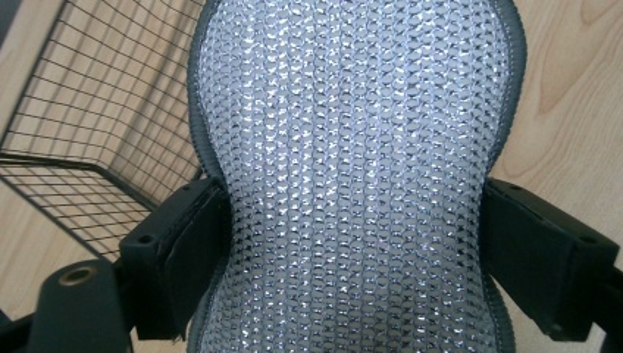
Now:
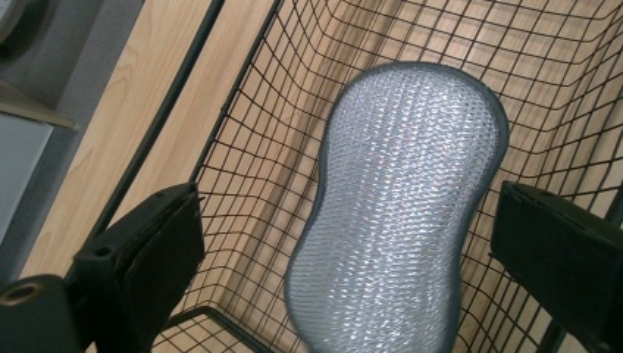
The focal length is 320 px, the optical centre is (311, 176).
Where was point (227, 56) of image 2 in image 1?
out of view
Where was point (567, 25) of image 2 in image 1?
out of view
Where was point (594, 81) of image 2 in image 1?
out of view
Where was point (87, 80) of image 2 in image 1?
hidden
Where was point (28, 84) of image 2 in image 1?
out of view
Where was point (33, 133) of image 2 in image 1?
out of view
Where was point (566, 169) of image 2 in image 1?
hidden
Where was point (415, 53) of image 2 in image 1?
out of view
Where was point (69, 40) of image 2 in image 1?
out of view
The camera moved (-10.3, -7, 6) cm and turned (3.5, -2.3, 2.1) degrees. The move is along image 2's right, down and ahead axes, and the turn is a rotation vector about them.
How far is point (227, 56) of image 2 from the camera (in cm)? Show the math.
Match in image 1: out of view, so can't triangulate
Estimated depth: about 25.4 cm
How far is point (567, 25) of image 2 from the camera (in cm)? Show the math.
Match in image 1: out of view, so can't triangulate
Estimated depth: about 18.0 cm
